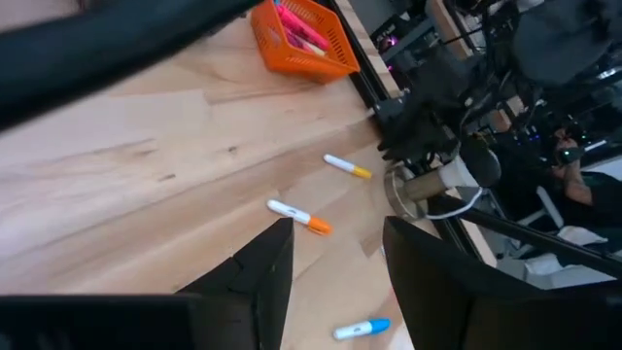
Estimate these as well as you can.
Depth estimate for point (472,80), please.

338mm

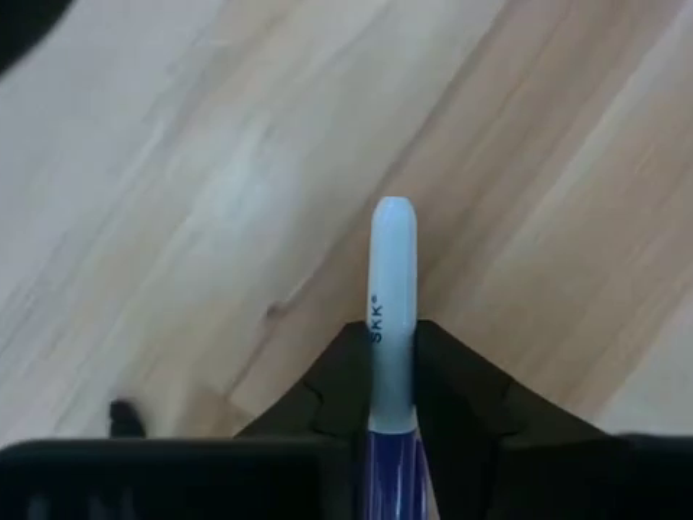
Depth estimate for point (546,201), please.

110mm

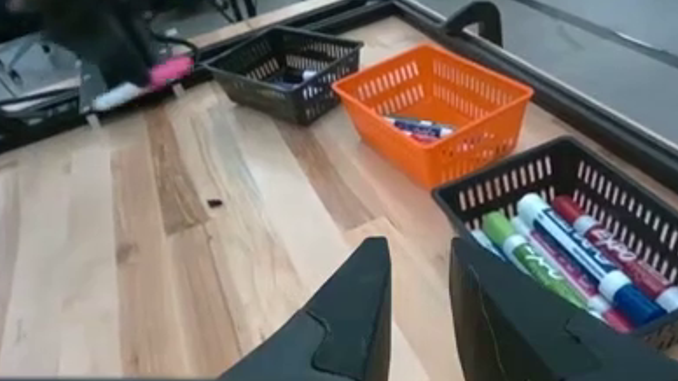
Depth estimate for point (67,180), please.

601mm

